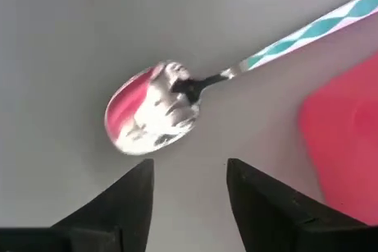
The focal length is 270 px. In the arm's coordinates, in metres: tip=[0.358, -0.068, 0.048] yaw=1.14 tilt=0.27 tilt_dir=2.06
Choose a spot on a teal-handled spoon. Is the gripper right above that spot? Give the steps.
Teal-handled spoon: at (156, 116)
Going straight down, the gripper lands at: (174, 144)
Gap right in the picture ≈ -0.013 m
Gap up in the picture ≈ 0.019 m
Picture right, in the arm's axes = (cos(yaw), sin(yaw)) = (cos(1.14), sin(1.14)) = (0.418, 0.909)
Picture up, in the arm's axes = (-sin(yaw), cos(yaw)) = (-0.909, 0.418)
Move = gap right · picture right + gap up · picture up = -0.013 · (0.418, 0.909) + 0.019 · (-0.909, 0.418) = (-0.023, -0.004) m
New position = tip + move = (0.358, -0.068) + (-0.023, -0.004) = (0.335, -0.072) m
Distance to move = √((-0.023)² + (-0.004)²) = 0.023 m
Lined up (within 0.02 m)? 0.023 ≥ 0.02, so no
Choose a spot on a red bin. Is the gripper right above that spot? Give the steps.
Red bin: at (361, 145)
Going straight down, the gripper lands at: (174, 144)
Gap right in the picture ≈ 0.087 m
Gap up in the picture ≈ 0.006 m
Picture right, in the arm's axes = (cos(yaw), sin(yaw)) = (cos(1.14), sin(1.14)) = (0.418, 0.909)
Picture up, in the arm's axes = (-sin(yaw), cos(yaw)) = (-0.909, 0.418)
Move = gap right · picture right + gap up · picture up = 0.087 · (0.418, 0.909) + 0.006 · (-0.909, 0.418) = (0.031, 0.082) m
New position = tip + move = (0.358, -0.068) + (0.031, 0.082) = (0.389, 0.014) m
Distance to move = √(0.031² + 0.082²) = 0.088 m
Lined up (within 0.02 m)? 0.088 ≥ 0.02, so no
